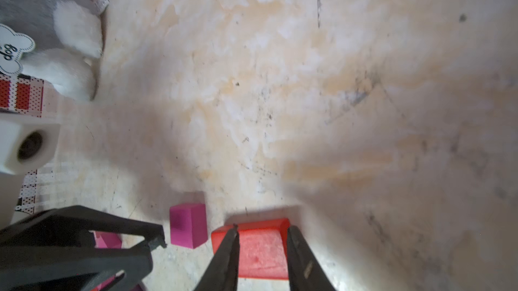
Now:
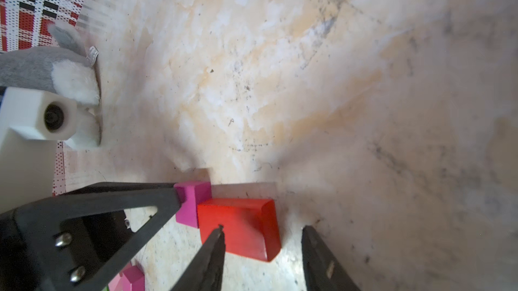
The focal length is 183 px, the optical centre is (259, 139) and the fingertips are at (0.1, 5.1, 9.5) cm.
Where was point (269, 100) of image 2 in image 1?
[288, 137]
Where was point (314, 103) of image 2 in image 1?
[328, 157]
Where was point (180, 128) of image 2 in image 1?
[191, 123]
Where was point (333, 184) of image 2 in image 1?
[326, 230]
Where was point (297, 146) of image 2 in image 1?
[303, 187]
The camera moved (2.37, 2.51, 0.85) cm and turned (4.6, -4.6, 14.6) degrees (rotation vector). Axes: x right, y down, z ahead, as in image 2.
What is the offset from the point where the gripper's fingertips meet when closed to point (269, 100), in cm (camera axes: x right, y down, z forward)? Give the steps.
Match in image 1: (288, 137)
Lens distortion: small
With the camera's turn undone = (288, 137) rotated by (-4.6, 4.6, -14.6) degrees = (304, 142)
Shift in y = 142 − 100 = 42 px
Pixels from centre = 142 − 139 = 3 px
Depth = (focal length × move down − pixels from centre × move ahead) / shift = (183 × 2.51 − 3 × 0.85) / 42 = (459.33 − 2.55) / 42 = 456.78 / 42 = 10.9 cm
Right of the camera = (x − centre x) × depth / focal length = (269 − 259) × 10.9 / 183 = 0.6 cm
Down from the camera = (y − centre y) × depth / focal length = (100 − 139) × 10.9 / 183 = -2.3 cm
From the fingertips = (right, down, depth) − fingertips = (0.6, -2.3, 10.9) − (0.1, 5.1, 9.5) = (0.5, -7.4, 1.4) cm
Between the fingers? no
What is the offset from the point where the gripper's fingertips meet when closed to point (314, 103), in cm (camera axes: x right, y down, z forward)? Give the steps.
Match in image 1: (328, 157)
Lens distortion: small, but non-square pixels can throw off triangulation
Estimated depth ≈ 9.8 cm
Right of the camera = (x − centre x) × depth / focal length = (314 − 259) × 9.8 / 183 = 2.9 cm
Down from the camera = (y − centre y) × depth / focal length = (103 − 139) × 9.8 / 183 = -1.9 cm
From the fingertips = (right, down, depth) − fingertips = (2.9, -1.9, 9.8) − (0.1, 5.1, 9.5) = (2.8, -7.0, 0.3) cm
Between the fingers? no
